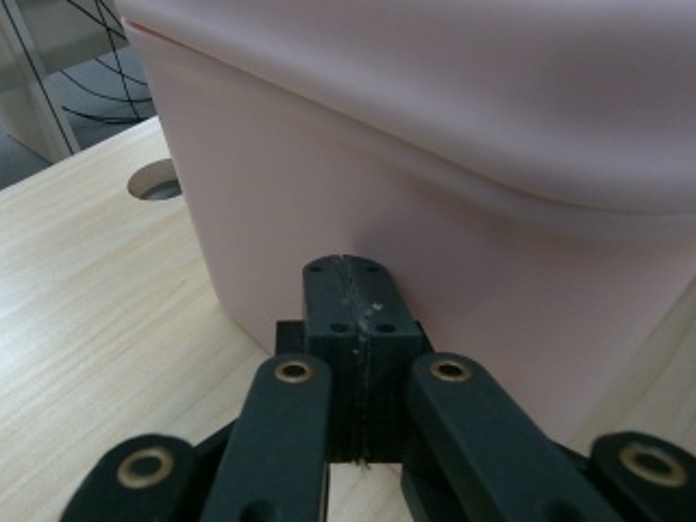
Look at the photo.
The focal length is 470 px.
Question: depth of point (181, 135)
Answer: 6.1 inches

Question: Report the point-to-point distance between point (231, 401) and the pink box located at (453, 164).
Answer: 5.6 inches

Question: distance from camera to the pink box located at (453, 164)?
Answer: 3.0 inches

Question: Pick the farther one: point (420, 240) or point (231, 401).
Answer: point (231, 401)

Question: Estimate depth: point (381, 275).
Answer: 3.9 inches

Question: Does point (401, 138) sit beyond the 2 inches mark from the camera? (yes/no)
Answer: yes

